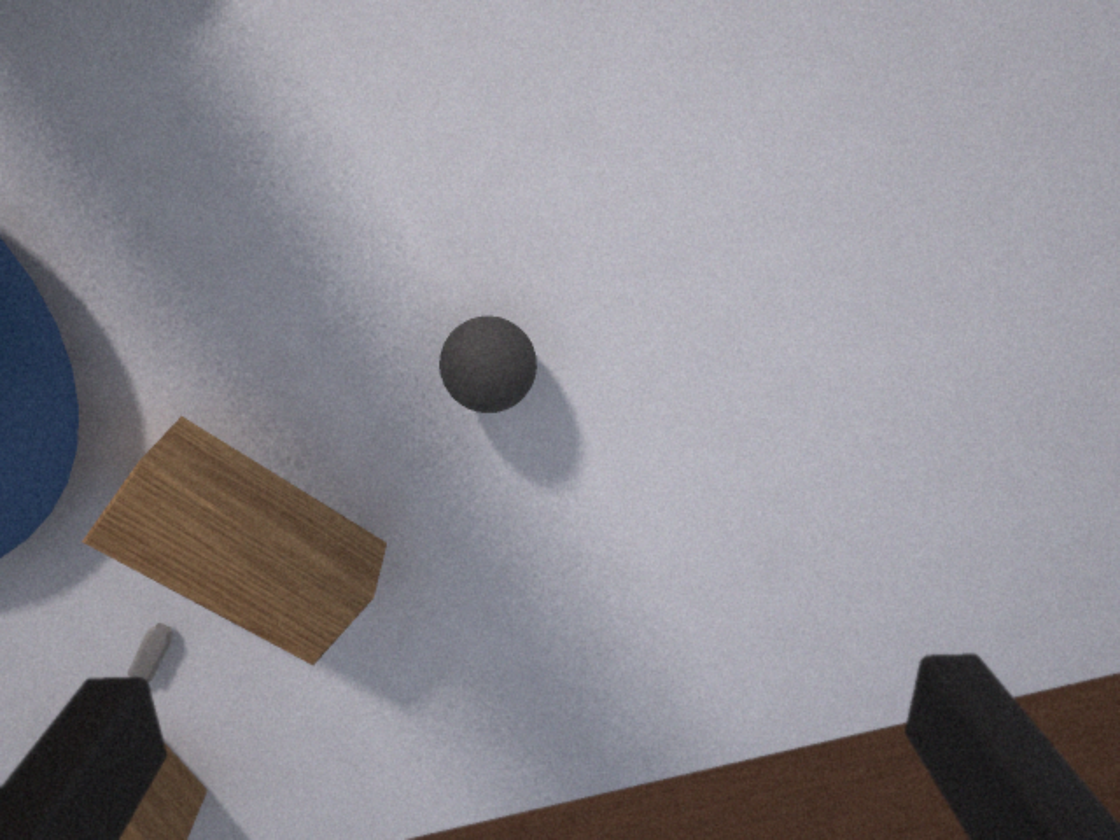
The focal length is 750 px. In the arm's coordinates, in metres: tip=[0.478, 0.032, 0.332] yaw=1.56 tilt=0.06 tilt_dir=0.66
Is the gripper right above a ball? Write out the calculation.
Ball: pixel (487, 364)
Going straight down, the gripper lands at: (512, 276)
Gap right in the image: about -0.011 m
Gap up in the image: about -0.025 m
Image right, in the arm's axes = (cos(yaw), sin(yaw)) = (cos(1.56), sin(1.56)) = (0.011, 1.000)
Image up, in the arm's axes = (-sin(yaw), cos(yaw)) = (-1.000, 0.011)
Move = gap right * image right + gap up * image up = -0.011 * (0.011, 1.000) + (-0.025) * (-1.000, 0.011) = (0.025, -0.011) m
Target = tip + move = (0.478, 0.032) + (0.025, -0.011) = (0.503, 0.021) m
Length of the move = sqrt(0.025^2 + (-0.011)^2) = 0.027 m
Lined up (within 0.02 m)? 0.027 >= 0.02, so no
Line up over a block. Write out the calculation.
Block: pixel (240, 543)
Going straight down, the gripper lands at: (512, 276)
Gap right in the image: about -0.114 m
Gap up in the image: about -0.096 m
Image right, in the arm's axes = (cos(yaw), sin(yaw)) = (cos(1.56), sin(1.56)) = (0.011, 1.000)
Image up, in the arm's axes = (-sin(yaw), cos(yaw)) = (-1.000, 0.011)
Move = gap right * image right + gap up * image up = -0.114 * (0.011, 1.000) + (-0.096) * (-1.000, 0.011) = (0.095, -0.115) m
Target = tip + move = (0.478, 0.032) + (0.095, -0.115) = (0.573, -0.083) m
Length of the move = sqrt(0.095^2 + (-0.115)^2) = 0.149 m
Lined up before the move (within 0.02 m)? 0.149 >= 0.02, so no
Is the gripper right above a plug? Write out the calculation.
Plug: pixel (151, 651)
Going straight down, the gripper lands at: (512, 276)
Gap right in the image: about -0.184 m
Gap up in the image: about -0.182 m
Image right, in the arm's axes = (cos(yaw), sin(yaw)) = (cos(1.56), sin(1.56)) = (0.011, 1.000)
Image up, in the arm's axes = (-sin(yaw), cos(yaw)) = (-1.000, 0.011)
Move = gap right * image right + gap up * image up = -0.184 * (0.011, 1.000) + (-0.182) * (-1.000, 0.011) = (0.180, -0.186) m
Target = tip + move = (0.478, 0.032) + (0.180, -0.186) = (0.658, -0.154) m
Length of the move = sqrt(0.180^2 + (-0.186)^2) = 0.259 m
Lined up (within 0.02 m)? 0.259 >= 0.02, so no
